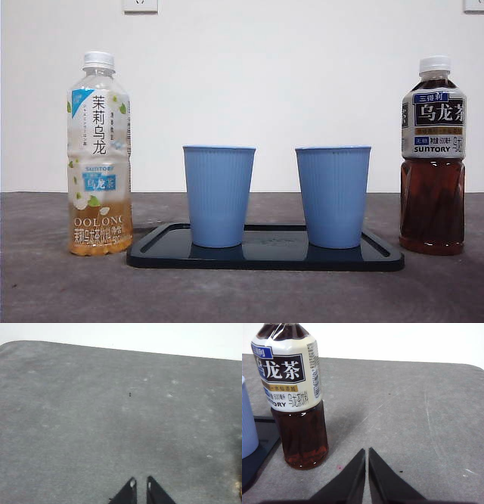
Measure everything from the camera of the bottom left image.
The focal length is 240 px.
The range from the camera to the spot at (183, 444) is 33 centimetres.
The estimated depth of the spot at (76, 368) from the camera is 56 centimetres.
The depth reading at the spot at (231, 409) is 42 centimetres.
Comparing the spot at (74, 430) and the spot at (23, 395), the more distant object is the spot at (23, 395).
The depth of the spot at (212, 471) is 29 centimetres.
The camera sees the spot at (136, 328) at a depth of 65 centimetres.
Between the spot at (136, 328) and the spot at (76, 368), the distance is 21 centimetres.
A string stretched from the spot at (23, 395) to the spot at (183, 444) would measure 28 centimetres.
